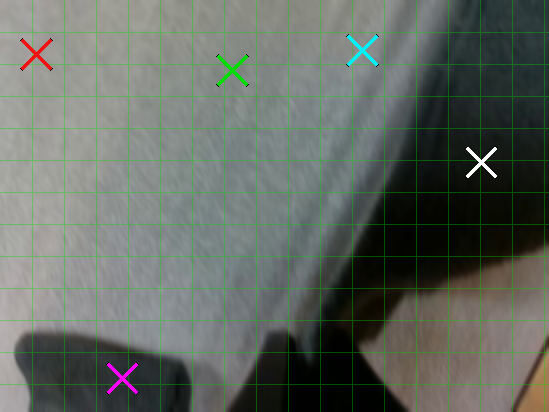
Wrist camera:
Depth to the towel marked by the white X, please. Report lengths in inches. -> 9 inches from the camera.
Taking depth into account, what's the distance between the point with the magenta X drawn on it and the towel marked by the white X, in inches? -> Roughly 12 inches.
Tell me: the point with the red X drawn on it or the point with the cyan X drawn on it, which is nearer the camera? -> The point with the cyan X drawn on it is closest.
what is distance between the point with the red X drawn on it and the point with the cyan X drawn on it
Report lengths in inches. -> I'd say 11 inches.
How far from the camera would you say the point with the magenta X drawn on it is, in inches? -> About 16 inches.
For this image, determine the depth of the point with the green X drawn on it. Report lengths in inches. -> Maybe 15 inches.
